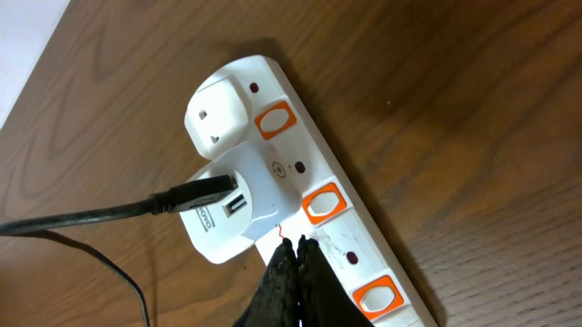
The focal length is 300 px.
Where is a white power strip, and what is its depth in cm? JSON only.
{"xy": [259, 114], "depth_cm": 17.0}
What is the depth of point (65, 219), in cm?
10.5
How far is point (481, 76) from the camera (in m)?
0.14
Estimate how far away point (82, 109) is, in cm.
31.1
